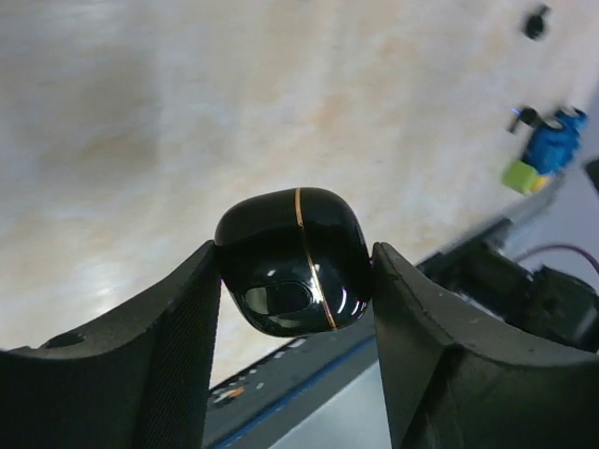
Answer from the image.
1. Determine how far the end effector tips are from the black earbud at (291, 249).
Around 2.5 centimeters, I'd say.
